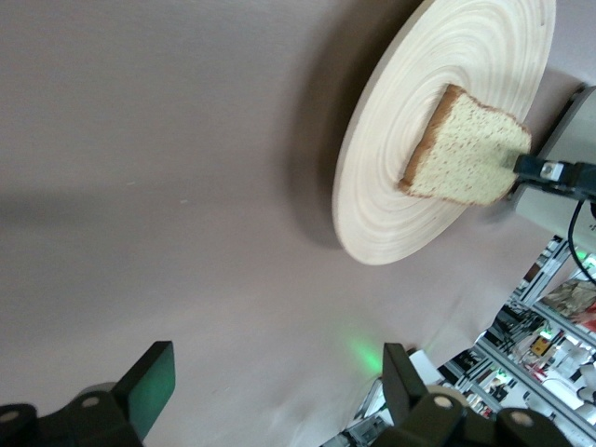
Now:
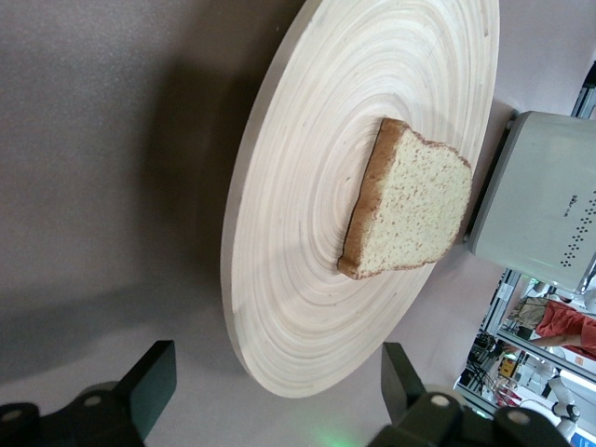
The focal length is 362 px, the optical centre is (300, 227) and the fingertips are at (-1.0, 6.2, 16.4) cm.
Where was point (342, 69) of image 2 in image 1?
[425, 49]
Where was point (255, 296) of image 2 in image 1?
[348, 184]
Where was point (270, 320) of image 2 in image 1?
[351, 204]
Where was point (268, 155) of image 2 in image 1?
[373, 99]
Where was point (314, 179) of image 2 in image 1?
[393, 119]
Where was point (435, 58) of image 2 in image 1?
[496, 41]
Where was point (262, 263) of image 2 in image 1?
[355, 166]
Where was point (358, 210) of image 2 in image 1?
[419, 148]
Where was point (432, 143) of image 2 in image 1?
[488, 108]
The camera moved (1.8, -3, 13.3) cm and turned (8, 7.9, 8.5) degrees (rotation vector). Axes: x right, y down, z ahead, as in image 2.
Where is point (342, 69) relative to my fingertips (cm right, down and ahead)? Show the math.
Same point in image 1: (425, 49)
Lens distortion: small
Corrected for the turn = (425, 49) rotated by (-8, -7.9, -8.5) degrees = (345, 101)
Shift in y = 101 - 69 = 32 px
Pixels from centre = 101 - 227 = -126 px
Depth = (focal length * move down - pixels from centre * move ahead) / shift = (362 * (-3) - (-126) * 13.3) / 32 = (-1086 - (-1675.8)) / 32 = 589.8 / 32 = 18.4 cm
Right of the camera = (x - centre x) * depth / focal length = (342 - 300) * 18.4 / 362 = 2.1 cm
Down from the camera = (y - centre y) * depth / focal length = (69 - 227) * 18.4 / 362 = -8.0 cm
Offset = (right, down, depth) - fingertips = (2.1, -8.0, 18.4) - (-1.0, 6.2, 16.4) = (3.1, -14.2, 2.0) cm
Between the fingers? no
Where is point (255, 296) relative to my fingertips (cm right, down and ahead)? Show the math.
Same point in image 1: (348, 184)
Lens distortion: small
Corrected for the turn = (348, 184) rotated by (-8, -7.9, -8.5) degrees = (295, 232)
Shift in y = 232 - 296 = -64 px
Pixels from centre = 232 - 227 = 5 px
Depth = (focal length * move down - pixels from centre * move ahead) / shift = (362 * (-3) - 5 * 13.3) / (-64) = (-1086 - 66.5) / (-64) = -1152.5 / (-64) = 18.0 cm
Right of the camera = (x - centre x) * depth / focal length = (255 - 300) * 18.0 / 362 = -2.2 cm
Down from the camera = (y - centre y) * depth / focal length = (296 - 227) * 18.0 / 362 = 3.4 cm
Offset = (right, down, depth) - fingertips = (-2.2, 3.4, 18.0) - (-1.0, 6.2, 16.4) = (-1.2, -2.8, 1.6) cm
Between the fingers? no
